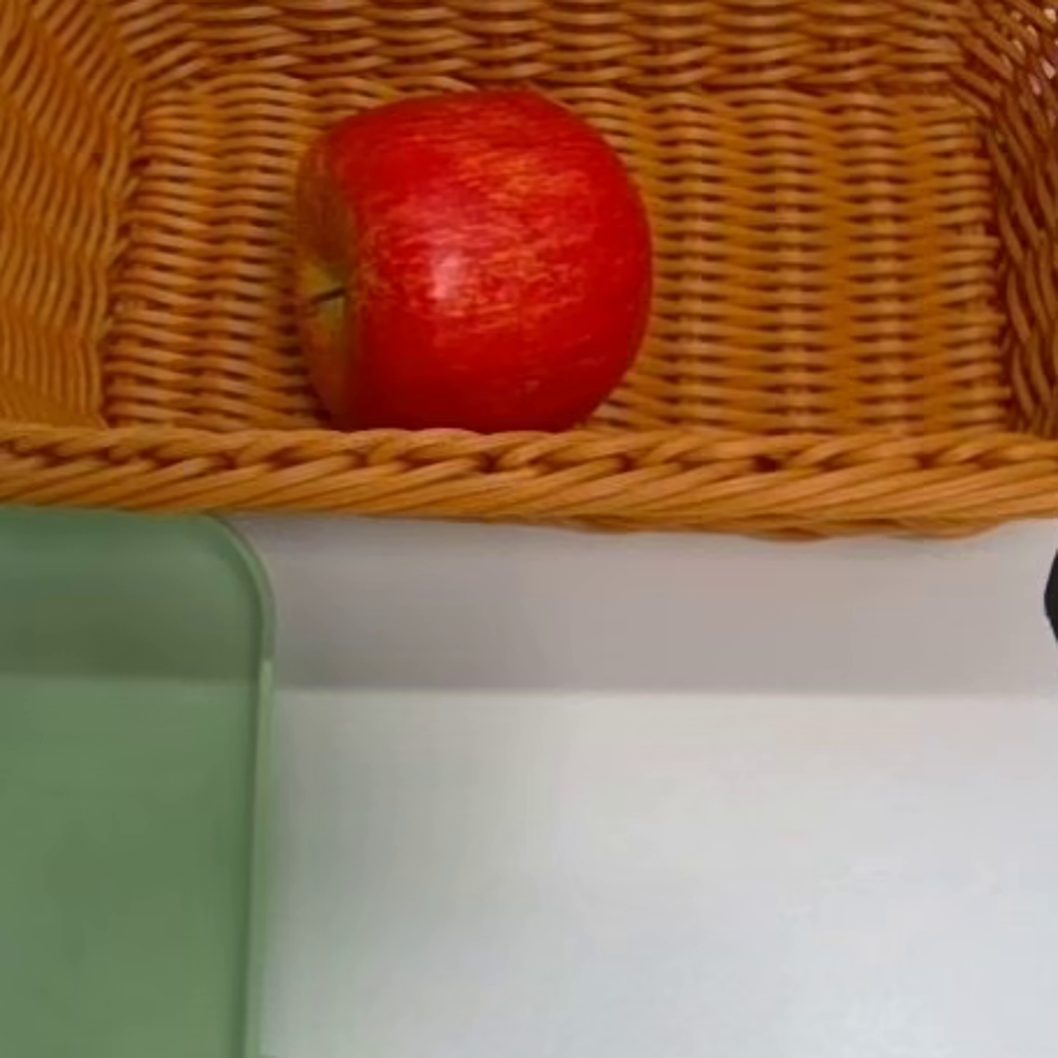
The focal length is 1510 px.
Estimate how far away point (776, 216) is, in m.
0.385
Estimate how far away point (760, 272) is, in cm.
38.0
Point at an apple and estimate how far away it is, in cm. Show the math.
Pixel: (473, 255)
Endpoints: (295, 261), (651, 261)
Apparent size = 651 - 295 = 356 px
Real size ≈ 7.6 cm
Depth = focal length * real size / apparent size = 1510 * 7.6 / 356 = 32.2 cm
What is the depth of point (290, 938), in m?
0.336
